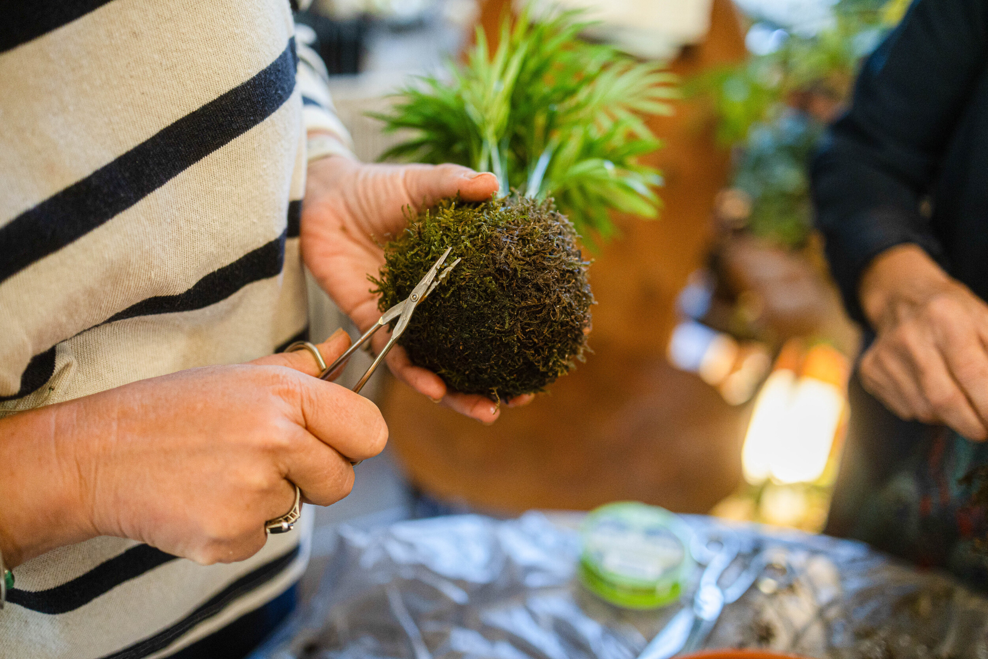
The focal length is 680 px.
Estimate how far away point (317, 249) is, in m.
0.404
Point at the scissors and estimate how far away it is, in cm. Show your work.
Pixel: (391, 315)
Edges: (328, 378), (451, 247)
Size in the image = sqrt((451 - 328)^2 + (378 - 247)^2) = 180 px
True size ≈ 8.8 cm
Depth = focal length * true size / size in the image = 680 * 8.8 / 180 = 33.2 cm
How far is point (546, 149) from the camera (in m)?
0.418
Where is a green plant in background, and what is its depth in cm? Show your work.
Pixel: (544, 121)
Edges: (399, 94), (660, 144)
Size in the image = sqrt((660 - 399)^2 + (144 - 94)^2) = 266 px
True size ≈ 16.5 cm
Depth = focal length * true size / size in the image = 680 * 16.5 / 266 = 42.2 cm
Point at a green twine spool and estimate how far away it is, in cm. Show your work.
Pixel: (635, 555)
Edges: (582, 535), (691, 574)
Size in the image = sqrt((691 - 582)^2 + (574 - 535)^2) = 116 px
True size ≈ 8.1 cm
Depth = focal length * true size / size in the image = 680 * 8.1 / 116 = 47.5 cm
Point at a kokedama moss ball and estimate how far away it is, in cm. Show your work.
Pixel: (492, 295)
Edges: (409, 221), (573, 363)
Size in the image = sqrt((573 - 409)^2 + (363 - 221)^2) = 217 px
True size ≈ 10.9 cm
Depth = focal length * true size / size in the image = 680 * 10.9 / 217 = 34.2 cm
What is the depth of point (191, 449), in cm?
28.3
